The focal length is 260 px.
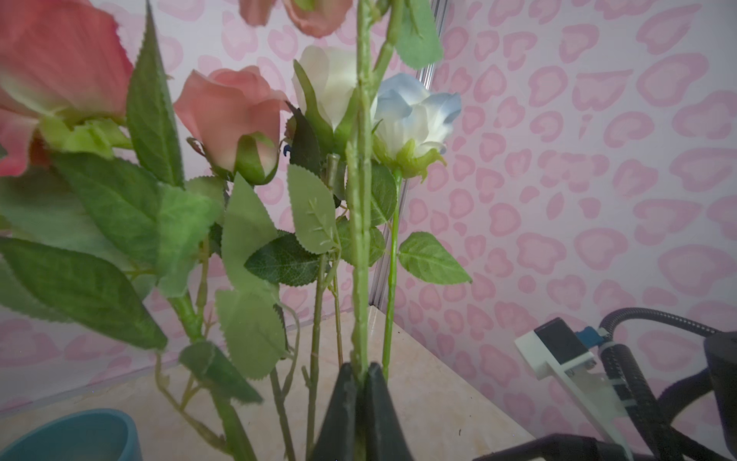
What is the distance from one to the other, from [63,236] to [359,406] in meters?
0.134

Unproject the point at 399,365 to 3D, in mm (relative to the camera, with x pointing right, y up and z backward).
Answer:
(94, -294, -598)

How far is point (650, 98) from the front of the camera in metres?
0.420

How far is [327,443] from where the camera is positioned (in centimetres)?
6.1

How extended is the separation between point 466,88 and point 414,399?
674mm

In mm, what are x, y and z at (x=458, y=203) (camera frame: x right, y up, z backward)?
(257, 64, -664)

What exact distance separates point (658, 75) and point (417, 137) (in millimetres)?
528

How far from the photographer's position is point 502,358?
0.595m

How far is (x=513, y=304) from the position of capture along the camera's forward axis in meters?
0.575

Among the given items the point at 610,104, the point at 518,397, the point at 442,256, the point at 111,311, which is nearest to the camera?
the point at 111,311

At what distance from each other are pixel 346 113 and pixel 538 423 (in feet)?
2.324

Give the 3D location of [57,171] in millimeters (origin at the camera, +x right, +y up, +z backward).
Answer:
(-121, 22, -103)

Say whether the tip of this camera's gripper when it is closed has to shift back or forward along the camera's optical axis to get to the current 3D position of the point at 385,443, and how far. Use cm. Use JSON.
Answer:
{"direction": "back", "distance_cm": 3.4}

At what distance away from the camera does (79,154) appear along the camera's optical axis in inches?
3.78

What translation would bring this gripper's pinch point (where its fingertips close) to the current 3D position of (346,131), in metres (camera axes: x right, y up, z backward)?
(-0.006, 0.101, -0.048)

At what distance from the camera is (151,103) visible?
0.092 meters

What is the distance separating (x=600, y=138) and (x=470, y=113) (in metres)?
0.260

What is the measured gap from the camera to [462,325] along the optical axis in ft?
2.179

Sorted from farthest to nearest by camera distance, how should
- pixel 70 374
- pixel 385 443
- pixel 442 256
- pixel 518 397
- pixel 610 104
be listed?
pixel 518 397 > pixel 610 104 > pixel 70 374 > pixel 442 256 > pixel 385 443

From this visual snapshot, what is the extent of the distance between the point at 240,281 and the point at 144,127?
0.239 feet

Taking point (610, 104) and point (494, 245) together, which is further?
point (494, 245)

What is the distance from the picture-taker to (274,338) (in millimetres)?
131

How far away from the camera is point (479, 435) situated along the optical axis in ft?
1.557

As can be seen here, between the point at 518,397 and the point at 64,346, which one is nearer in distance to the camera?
the point at 64,346

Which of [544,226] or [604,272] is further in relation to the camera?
[544,226]

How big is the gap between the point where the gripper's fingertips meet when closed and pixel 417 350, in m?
0.633

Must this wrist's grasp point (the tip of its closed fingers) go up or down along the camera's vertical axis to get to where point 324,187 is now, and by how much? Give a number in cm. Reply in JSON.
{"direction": "up", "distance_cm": 7.0}
